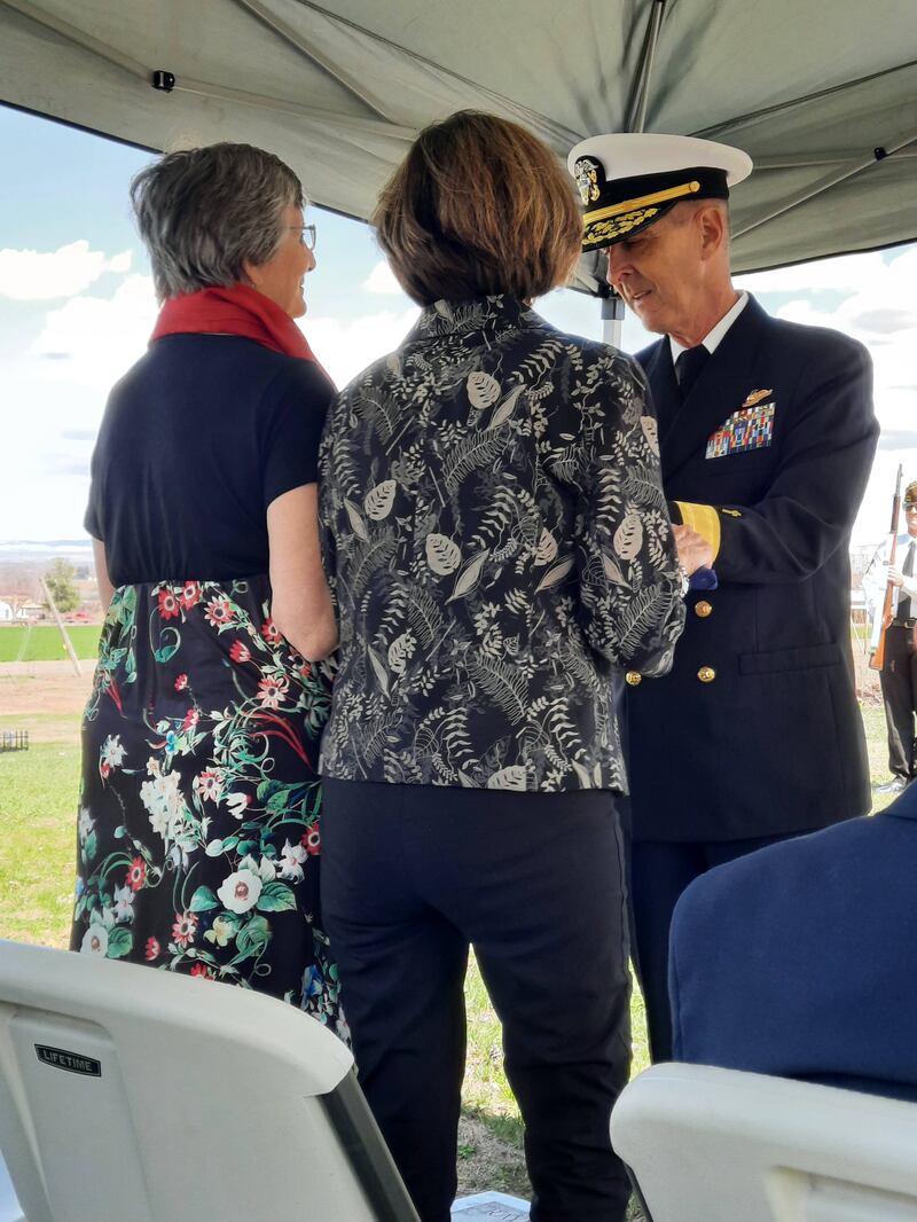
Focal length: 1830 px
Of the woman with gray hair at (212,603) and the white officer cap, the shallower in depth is the woman with gray hair.
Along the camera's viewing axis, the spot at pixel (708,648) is 298 cm out.
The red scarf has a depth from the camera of 271 cm.
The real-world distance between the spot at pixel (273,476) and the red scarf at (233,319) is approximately 25 cm.
